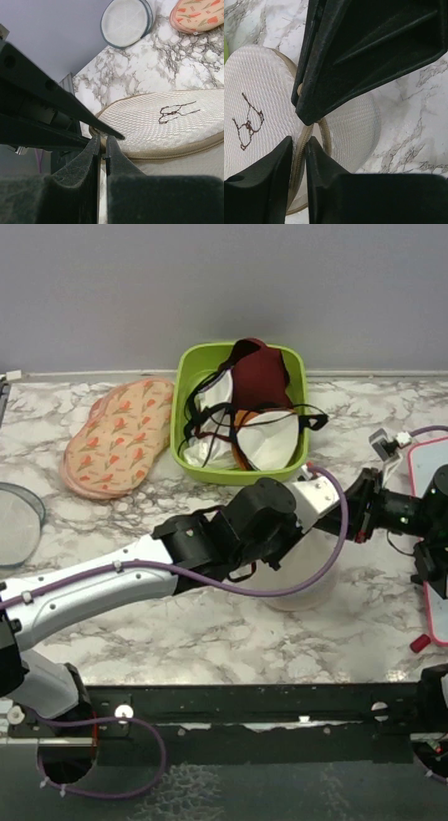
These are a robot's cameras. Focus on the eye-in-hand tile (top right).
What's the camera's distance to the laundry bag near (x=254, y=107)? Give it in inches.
6.5 in

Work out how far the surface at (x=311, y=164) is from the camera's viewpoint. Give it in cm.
8.9 cm

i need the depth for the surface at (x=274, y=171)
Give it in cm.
7.9 cm

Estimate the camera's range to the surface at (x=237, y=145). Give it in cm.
18.4 cm

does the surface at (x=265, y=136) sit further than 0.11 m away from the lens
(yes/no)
yes

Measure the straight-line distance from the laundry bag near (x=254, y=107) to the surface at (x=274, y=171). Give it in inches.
4.0 in

